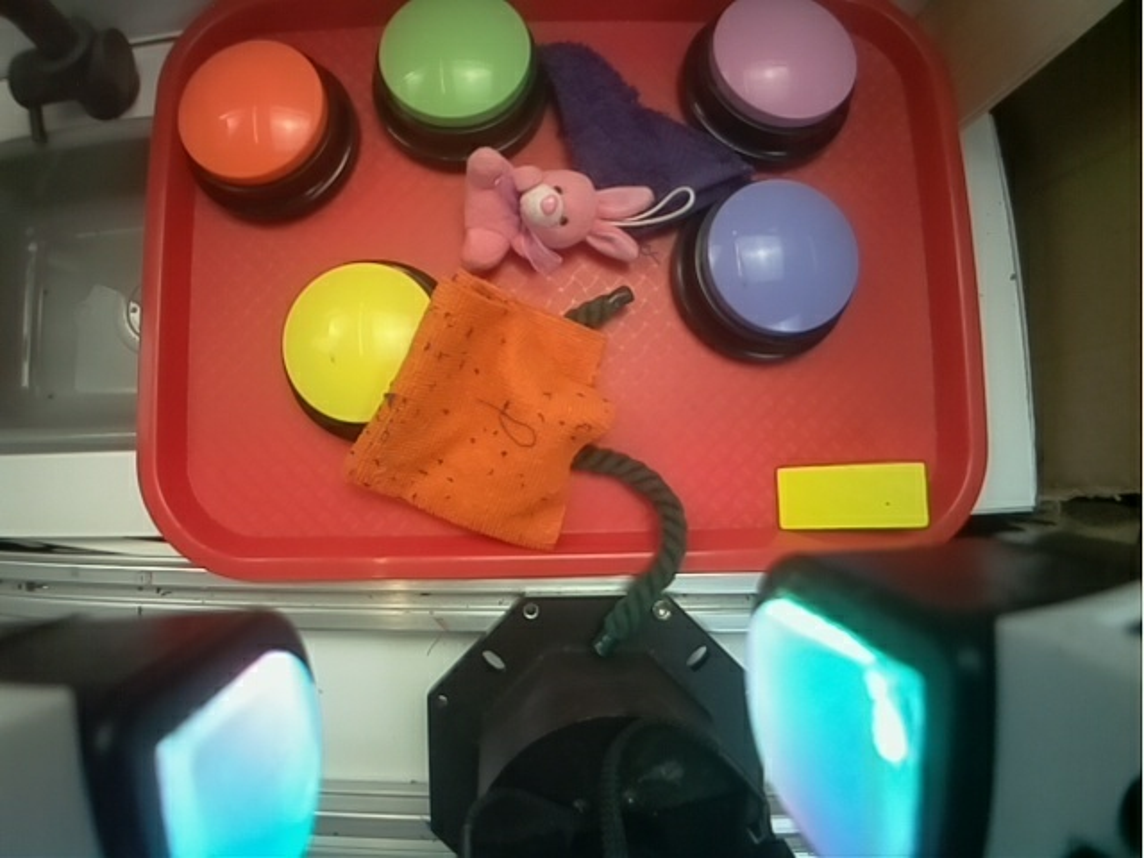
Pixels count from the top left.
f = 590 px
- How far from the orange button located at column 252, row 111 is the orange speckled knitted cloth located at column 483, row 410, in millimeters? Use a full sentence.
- The orange button located at column 252, row 111 lies at a distance from the orange speckled knitted cloth located at column 483, row 410 of about 173 millimeters.
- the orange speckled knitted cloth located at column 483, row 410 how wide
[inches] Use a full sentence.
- A gripper closing on the orange speckled knitted cloth located at column 483, row 410 needs an opening of about 3.2 inches.
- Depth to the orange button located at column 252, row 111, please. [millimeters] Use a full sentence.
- In this image, the depth of the orange button located at column 252, row 111 is roughly 257 millimeters.
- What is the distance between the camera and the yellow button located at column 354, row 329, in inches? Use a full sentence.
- The distance from the camera to the yellow button located at column 354, row 329 is 9.9 inches.
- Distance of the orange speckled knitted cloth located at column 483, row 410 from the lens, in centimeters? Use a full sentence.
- Looking through the camera, the orange speckled knitted cloth located at column 483, row 410 is about 25.6 centimeters away.
